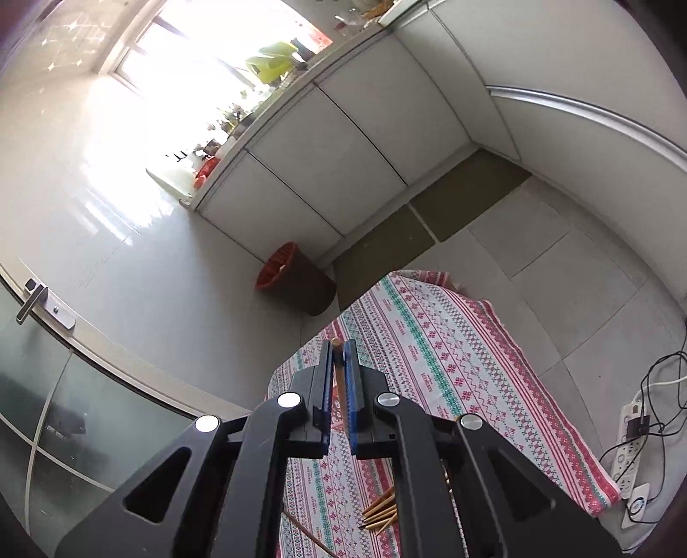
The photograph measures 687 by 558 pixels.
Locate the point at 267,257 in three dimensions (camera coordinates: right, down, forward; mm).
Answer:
(-364, -136, 1315)

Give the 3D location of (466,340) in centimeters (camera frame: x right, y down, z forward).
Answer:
(21.3, 9.3, 39.8)

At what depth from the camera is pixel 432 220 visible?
3.369 feet

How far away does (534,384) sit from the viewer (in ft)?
0.934

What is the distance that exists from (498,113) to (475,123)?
242 mm

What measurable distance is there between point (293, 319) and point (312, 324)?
0.109 m

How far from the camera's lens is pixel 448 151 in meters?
1.026

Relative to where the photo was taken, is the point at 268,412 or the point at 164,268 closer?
the point at 268,412

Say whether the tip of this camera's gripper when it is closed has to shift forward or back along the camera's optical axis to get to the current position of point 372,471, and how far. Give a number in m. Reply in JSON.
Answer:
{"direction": "forward", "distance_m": 0.237}

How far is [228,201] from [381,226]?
0.742 m

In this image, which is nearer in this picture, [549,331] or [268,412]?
[268,412]

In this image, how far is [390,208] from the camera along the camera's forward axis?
120.7 centimetres

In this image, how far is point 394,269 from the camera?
1035 millimetres

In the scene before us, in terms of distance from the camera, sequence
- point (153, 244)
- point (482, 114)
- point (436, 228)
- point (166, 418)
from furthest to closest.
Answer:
point (436, 228), point (153, 244), point (482, 114), point (166, 418)

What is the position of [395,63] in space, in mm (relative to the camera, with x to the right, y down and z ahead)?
(221, -870, 753)

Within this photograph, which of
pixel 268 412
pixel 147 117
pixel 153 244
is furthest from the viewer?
pixel 147 117

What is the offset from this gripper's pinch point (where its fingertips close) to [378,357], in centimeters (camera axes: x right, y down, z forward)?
(7.9, 11.0, 38.3)

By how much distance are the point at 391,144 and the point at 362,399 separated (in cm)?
113.7

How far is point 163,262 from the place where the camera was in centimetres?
80.6

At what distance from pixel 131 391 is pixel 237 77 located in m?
1.686

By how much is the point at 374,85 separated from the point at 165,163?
3.542 feet

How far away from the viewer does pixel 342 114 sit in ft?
2.946

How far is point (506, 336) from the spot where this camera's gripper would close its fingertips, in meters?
0.373

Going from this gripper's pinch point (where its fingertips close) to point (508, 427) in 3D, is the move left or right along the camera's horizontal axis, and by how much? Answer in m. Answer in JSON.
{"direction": "right", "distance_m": 0.230}

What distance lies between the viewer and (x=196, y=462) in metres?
0.043

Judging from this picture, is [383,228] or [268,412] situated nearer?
[268,412]

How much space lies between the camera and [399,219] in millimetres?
1189
